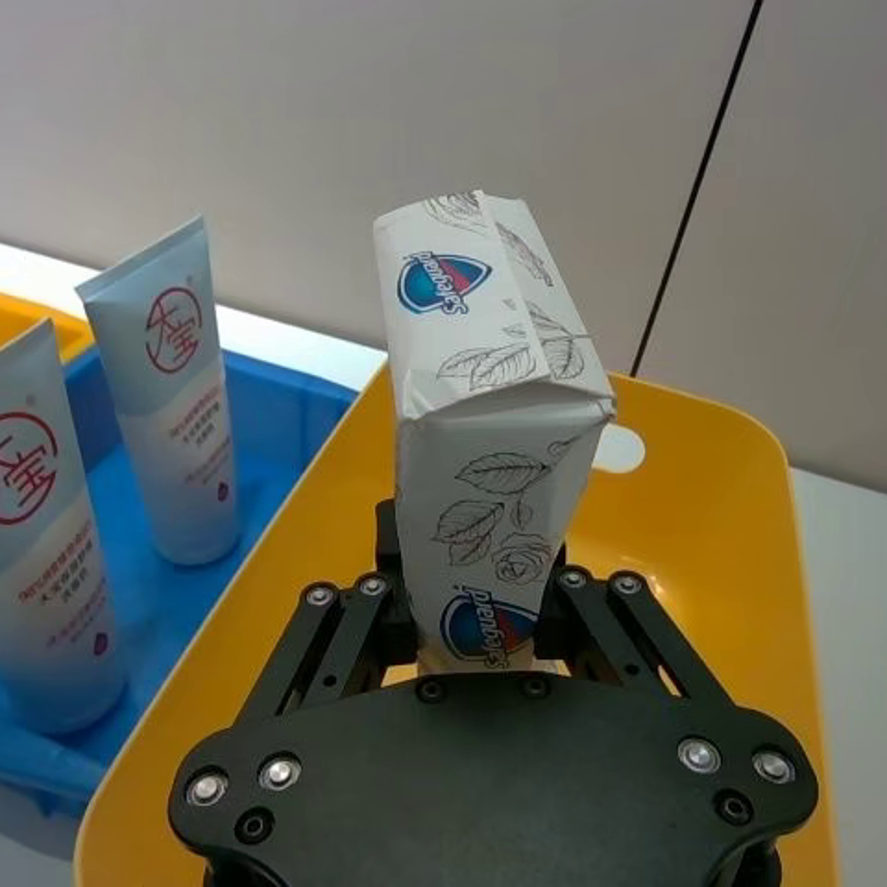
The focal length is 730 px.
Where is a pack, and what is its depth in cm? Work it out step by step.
Position in the image: (486, 444)
Opposite edges: (399, 439), (607, 421)
Span in pixels = sqrt((607 - 399)**2 + (439 - 421)**2) = 209 px
True span ~ 3.2 cm
Distance from the camera = focal length * true span / span in pixels = 730 * 3.2 / 209 = 11.2 cm
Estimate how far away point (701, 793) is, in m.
0.100
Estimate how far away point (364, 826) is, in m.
0.099
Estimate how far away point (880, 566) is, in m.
0.471
